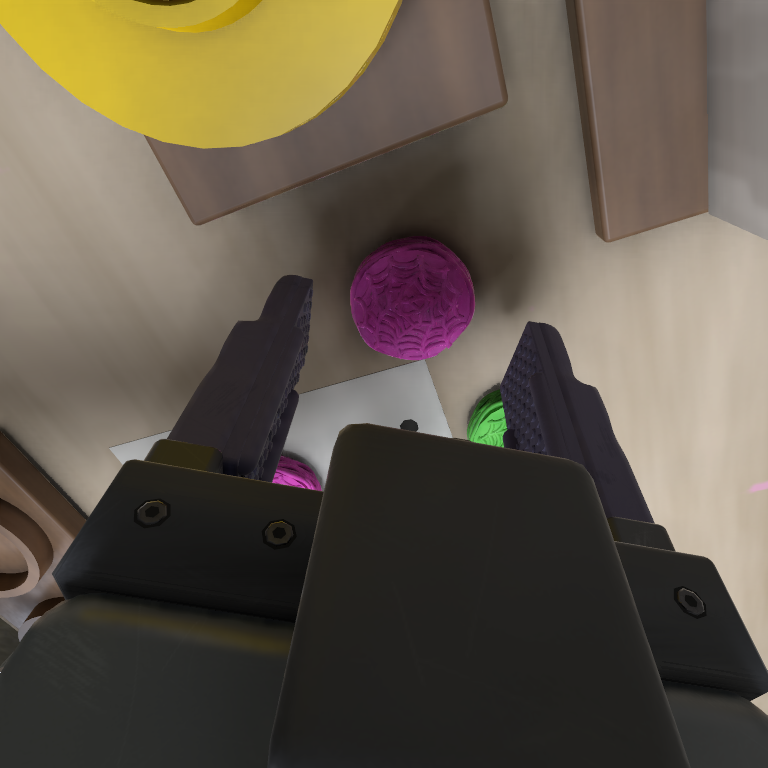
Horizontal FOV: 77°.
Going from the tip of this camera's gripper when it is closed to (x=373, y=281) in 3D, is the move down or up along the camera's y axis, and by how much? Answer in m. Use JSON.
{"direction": "up", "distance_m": 0.022}

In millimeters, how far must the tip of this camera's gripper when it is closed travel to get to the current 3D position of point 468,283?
37

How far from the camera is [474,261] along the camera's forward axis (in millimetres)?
185

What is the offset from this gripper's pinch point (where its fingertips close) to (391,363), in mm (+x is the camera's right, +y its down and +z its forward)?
(-6, 7, 54)

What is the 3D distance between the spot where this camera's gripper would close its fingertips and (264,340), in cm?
5.6

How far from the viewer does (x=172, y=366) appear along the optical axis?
219mm

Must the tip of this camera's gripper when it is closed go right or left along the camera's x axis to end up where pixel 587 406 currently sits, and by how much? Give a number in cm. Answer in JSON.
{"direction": "right", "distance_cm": 4.1}

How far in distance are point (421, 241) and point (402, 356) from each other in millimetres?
46

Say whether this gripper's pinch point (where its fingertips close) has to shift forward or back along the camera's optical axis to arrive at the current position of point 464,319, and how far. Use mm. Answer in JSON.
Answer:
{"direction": "forward", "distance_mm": 26}

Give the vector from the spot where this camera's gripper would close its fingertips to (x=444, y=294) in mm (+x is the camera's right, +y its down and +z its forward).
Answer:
(13, -17, 20)

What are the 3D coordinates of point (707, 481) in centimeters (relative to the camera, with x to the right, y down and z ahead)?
(16.0, 4.8, 23.6)

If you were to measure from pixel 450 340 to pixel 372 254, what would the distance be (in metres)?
0.045

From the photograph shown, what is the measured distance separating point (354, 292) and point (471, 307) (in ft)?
0.147

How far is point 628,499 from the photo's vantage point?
0.320 ft

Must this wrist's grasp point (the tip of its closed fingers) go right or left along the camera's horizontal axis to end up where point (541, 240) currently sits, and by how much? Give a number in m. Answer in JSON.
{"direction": "right", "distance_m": 0.050}

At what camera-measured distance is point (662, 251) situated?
17.9cm

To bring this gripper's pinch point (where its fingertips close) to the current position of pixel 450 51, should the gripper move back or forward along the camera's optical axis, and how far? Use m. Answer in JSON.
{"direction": "back", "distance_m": 0.035}

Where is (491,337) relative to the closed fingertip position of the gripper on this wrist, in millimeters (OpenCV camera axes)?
(36, -4, 44)

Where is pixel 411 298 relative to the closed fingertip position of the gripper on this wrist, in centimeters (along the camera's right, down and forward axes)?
(0.1, -1.6, 2.2)

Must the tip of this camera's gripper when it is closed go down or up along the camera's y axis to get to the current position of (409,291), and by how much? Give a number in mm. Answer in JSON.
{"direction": "up", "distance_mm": 19}
